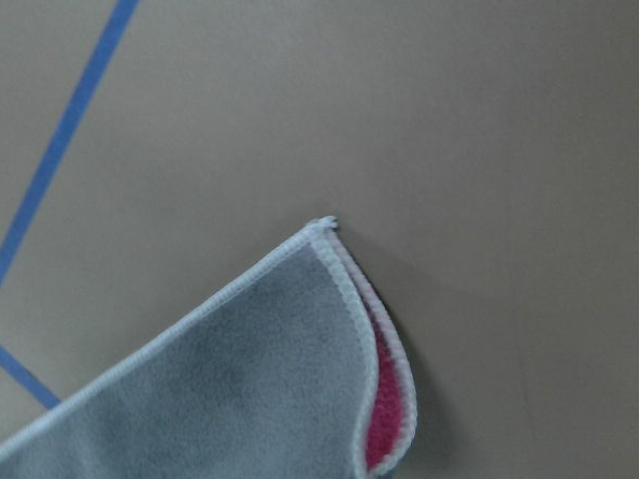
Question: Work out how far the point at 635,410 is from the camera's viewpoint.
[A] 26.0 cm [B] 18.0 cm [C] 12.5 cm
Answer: [B] 18.0 cm

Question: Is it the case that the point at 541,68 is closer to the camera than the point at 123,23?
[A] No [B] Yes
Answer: [B] Yes

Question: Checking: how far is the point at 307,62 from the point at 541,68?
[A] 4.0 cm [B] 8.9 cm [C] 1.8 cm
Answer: [B] 8.9 cm

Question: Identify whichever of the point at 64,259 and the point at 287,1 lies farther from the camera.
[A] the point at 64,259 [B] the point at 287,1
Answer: [A] the point at 64,259

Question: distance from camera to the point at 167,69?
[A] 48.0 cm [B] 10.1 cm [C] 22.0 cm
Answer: [C] 22.0 cm

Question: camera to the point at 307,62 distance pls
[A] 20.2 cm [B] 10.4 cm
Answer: [A] 20.2 cm

